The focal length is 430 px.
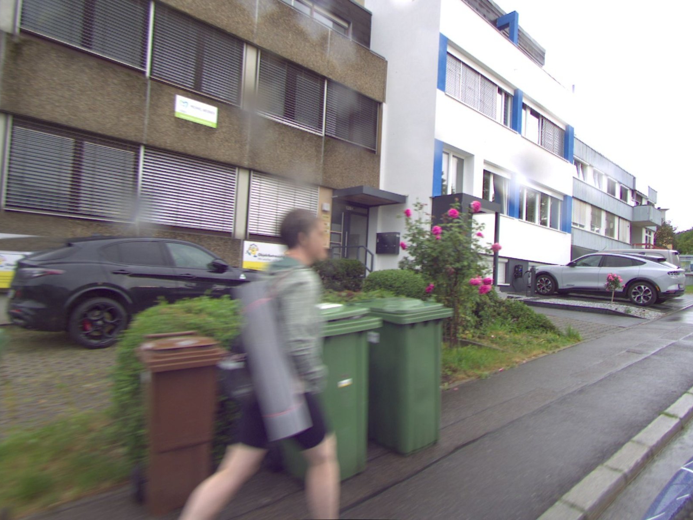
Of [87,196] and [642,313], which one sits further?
[642,313]

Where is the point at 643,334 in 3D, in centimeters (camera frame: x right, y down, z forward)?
(549, 133, 791)

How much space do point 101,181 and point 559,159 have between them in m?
17.8

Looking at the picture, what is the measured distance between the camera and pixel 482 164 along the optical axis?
14.7 meters

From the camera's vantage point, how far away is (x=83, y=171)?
29.5ft

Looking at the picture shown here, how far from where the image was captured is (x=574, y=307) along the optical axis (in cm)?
1183

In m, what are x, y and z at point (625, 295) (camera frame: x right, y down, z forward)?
(8.83, 1.09, 13.52)

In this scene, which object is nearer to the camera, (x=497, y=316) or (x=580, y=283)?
(x=497, y=316)

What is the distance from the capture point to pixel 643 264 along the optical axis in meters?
13.2

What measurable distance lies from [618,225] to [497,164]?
25686 mm

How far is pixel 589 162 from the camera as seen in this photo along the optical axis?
1209 inches

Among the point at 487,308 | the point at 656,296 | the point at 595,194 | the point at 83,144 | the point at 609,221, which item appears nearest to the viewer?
the point at 487,308

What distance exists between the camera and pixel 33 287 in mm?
5896

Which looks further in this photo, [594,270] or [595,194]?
[595,194]

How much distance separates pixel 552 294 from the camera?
1524 cm

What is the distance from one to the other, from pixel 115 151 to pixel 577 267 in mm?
14088

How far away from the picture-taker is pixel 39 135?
8419 millimetres

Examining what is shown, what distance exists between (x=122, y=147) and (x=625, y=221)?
39273 mm

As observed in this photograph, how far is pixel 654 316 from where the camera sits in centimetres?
1067

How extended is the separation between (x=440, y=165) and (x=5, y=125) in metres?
10.6

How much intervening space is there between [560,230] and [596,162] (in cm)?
1638

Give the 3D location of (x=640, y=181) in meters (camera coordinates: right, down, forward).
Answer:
(26.32, -6.77, 38.16)

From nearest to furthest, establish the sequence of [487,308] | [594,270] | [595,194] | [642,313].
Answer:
[487,308] → [642,313] → [594,270] → [595,194]
